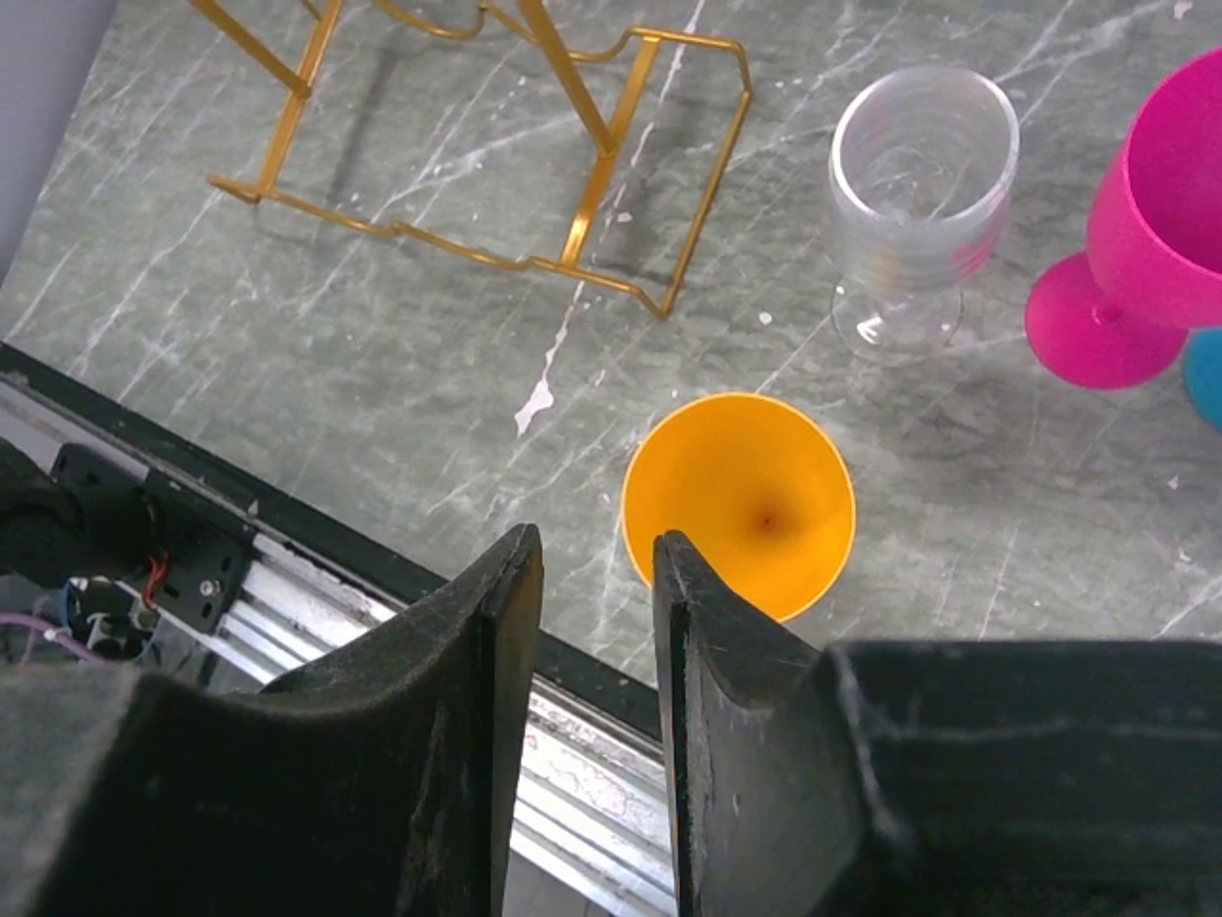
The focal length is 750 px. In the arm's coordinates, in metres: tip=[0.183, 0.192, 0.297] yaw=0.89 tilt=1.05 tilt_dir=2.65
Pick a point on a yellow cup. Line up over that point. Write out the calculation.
Yellow cup: at (736, 472)
Spot straight below the gripper: (760, 548)
Error right in the picture ≈ -0.007 m
Error up in the picture ≈ 0.033 m
Picture right, in the arm's axes = (cos(yaw), sin(yaw)) = (cos(0.89), sin(0.89)) = (0.629, 0.777)
Picture up, in the arm's axes = (-sin(yaw), cos(yaw)) = (-0.777, 0.629)
Move = error right × picture right + error up × picture up = -0.007 × (0.629, 0.777) + 0.033 × (-0.777, 0.629) = (-0.030, 0.015) m
Goal = tip + move = (0.183, 0.192) + (-0.030, 0.015) = (0.153, 0.207) m
Length of the move = √((-0.030)² + 0.015²) = 0.034 m
Lined up before the move (within 0.02 m)? 0.034 ≥ 0.02, so no
